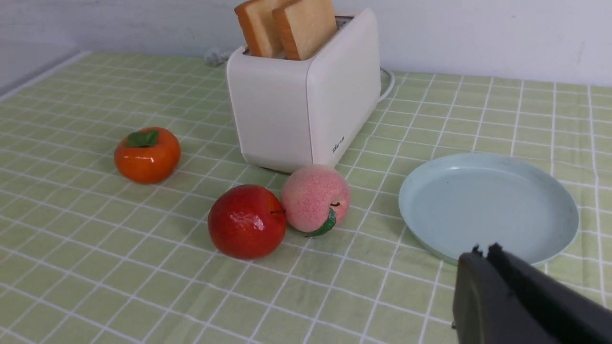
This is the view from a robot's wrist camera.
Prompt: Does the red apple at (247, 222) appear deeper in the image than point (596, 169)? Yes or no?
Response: No

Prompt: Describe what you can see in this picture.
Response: Three pieces of fruit, an empty plate and a white toaster holding two slices of bread sit on a greenish surface marked with a grid of lines, with a dark gripper at the lower right.

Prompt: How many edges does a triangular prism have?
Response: A triangular prism has nine edges.

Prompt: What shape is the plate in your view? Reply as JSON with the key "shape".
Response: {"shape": "round"}

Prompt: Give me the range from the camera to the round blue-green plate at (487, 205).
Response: 50.5 cm

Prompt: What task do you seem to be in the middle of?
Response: Probably putting fruit on a plate

